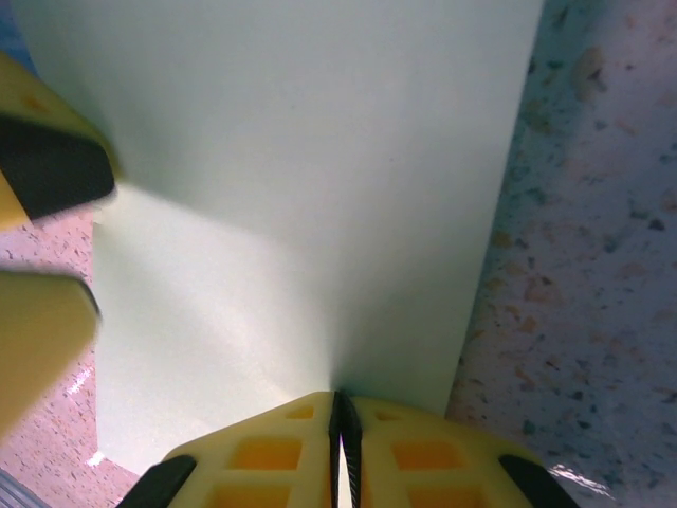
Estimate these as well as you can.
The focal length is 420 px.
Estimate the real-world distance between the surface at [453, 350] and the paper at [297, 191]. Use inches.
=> roughly 1.5 inches
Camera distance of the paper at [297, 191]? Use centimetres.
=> roughly 7.2 centimetres
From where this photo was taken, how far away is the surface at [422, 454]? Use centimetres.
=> roughly 6.9 centimetres
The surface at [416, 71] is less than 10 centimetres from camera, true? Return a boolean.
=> true
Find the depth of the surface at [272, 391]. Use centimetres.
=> roughly 9.9 centimetres
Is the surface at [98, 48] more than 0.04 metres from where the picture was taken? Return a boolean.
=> true
